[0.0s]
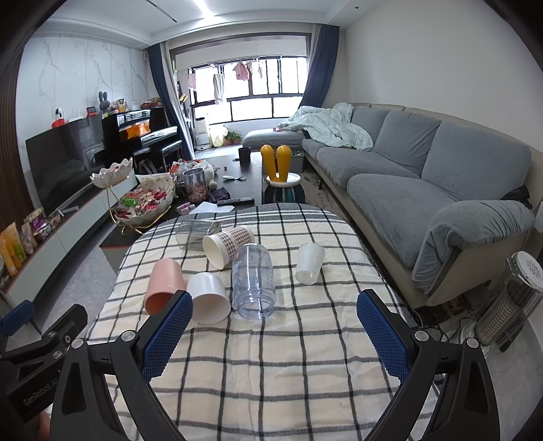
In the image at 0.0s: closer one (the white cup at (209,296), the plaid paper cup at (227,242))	The white cup.
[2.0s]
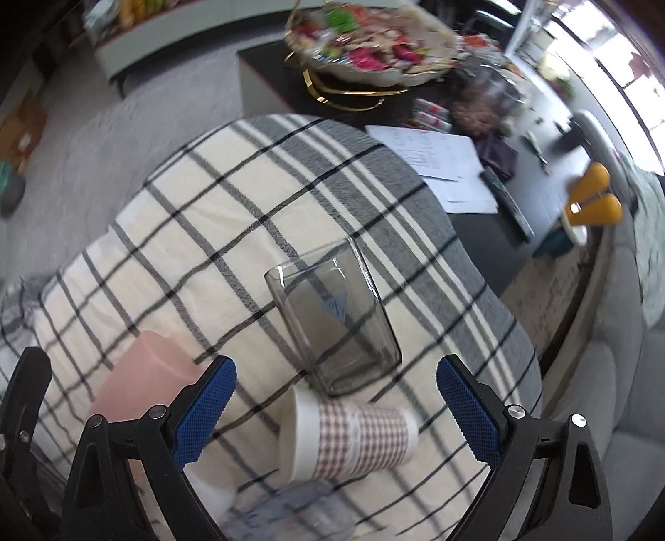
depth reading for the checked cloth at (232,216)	204 mm.
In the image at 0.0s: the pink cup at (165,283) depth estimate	290 mm.
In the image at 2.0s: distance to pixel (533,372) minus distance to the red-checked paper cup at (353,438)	97 mm.
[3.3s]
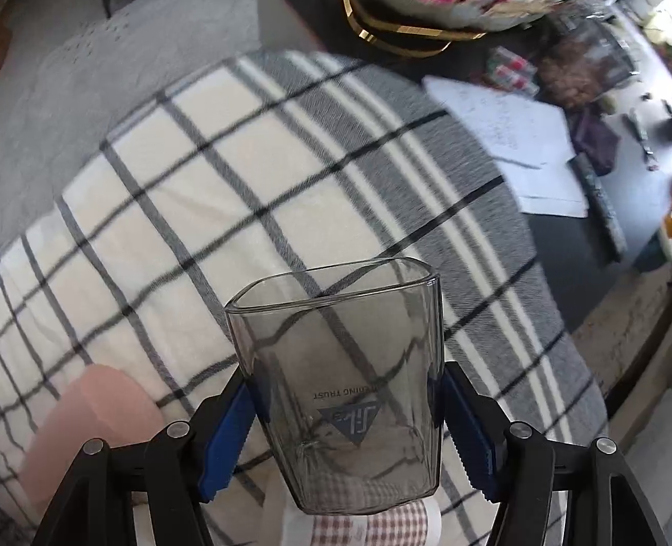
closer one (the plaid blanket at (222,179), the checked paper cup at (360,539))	The checked paper cup.
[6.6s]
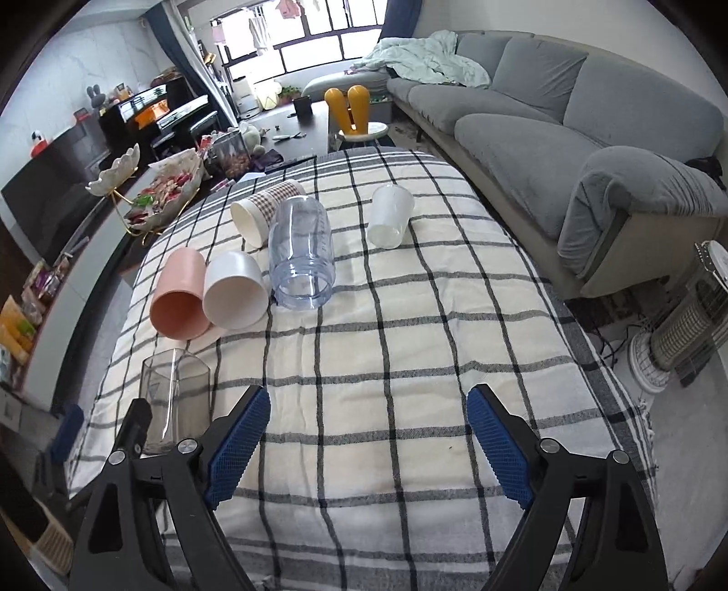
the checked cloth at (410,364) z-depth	232 mm.
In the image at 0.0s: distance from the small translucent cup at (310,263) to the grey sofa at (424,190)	979 mm.
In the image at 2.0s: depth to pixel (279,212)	212 mm.
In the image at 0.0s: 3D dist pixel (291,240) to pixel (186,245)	253 mm.
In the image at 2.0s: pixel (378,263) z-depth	221 mm.
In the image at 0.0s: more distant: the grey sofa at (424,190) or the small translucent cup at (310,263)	The grey sofa.
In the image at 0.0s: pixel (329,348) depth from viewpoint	262 mm.
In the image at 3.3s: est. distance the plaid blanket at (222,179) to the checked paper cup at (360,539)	212 mm.
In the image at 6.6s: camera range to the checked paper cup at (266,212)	320 mm.
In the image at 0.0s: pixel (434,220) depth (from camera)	462 mm.
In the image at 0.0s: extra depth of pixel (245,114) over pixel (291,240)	3601 mm.
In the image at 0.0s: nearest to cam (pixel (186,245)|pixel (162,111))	Pixel (186,245).
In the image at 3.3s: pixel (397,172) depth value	191 mm.
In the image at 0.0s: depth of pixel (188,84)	3169 mm.
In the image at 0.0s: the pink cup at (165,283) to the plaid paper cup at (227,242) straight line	145 mm.
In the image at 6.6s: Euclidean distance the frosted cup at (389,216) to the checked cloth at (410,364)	160 mm.
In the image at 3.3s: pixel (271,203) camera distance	180 mm.
